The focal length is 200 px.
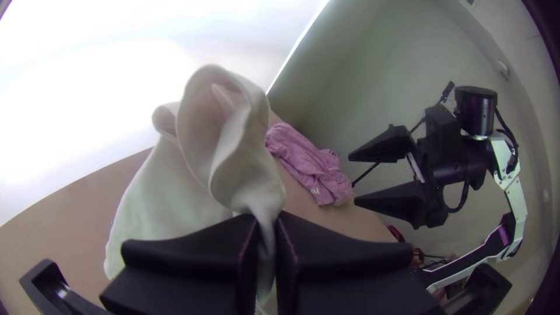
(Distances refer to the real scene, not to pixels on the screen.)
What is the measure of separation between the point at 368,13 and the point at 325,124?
43.73 inches

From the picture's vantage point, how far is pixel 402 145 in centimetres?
23.2

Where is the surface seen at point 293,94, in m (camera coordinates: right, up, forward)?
(0.188, 0.455, 1.300)

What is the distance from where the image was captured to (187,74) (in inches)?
21.58

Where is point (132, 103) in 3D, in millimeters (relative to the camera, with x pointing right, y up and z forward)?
(-377, 163, 460)

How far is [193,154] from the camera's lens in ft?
0.334

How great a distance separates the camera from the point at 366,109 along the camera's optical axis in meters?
1.548

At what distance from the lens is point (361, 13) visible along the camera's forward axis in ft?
3.227

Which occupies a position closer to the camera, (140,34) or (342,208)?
(140,34)

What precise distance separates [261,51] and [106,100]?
579 mm

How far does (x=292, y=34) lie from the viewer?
0.734 metres

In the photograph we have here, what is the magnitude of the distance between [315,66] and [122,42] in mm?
1172

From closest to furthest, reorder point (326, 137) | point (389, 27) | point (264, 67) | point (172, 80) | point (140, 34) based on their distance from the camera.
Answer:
point (140, 34) → point (172, 80) → point (264, 67) → point (389, 27) → point (326, 137)

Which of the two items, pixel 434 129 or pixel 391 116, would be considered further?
pixel 391 116

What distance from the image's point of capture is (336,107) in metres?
1.711

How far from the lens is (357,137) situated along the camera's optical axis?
169.2cm

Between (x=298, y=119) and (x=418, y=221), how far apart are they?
5.692ft

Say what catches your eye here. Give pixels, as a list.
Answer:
- t-shirt [169,198]
